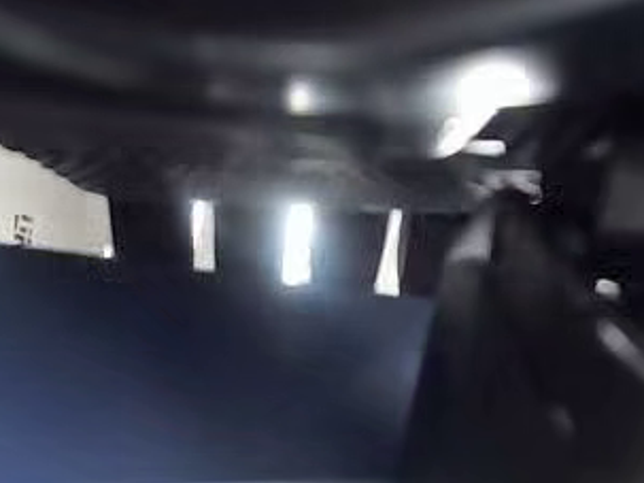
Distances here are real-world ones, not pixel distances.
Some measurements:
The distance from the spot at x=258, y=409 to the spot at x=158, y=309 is 2 cm.
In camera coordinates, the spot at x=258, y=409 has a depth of 8 cm.
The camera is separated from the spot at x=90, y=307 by 9 cm.
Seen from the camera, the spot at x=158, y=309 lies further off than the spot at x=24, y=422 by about 2 cm.
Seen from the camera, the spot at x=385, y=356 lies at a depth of 9 cm.
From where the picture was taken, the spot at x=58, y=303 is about 8 cm away.
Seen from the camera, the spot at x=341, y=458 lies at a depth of 8 cm.
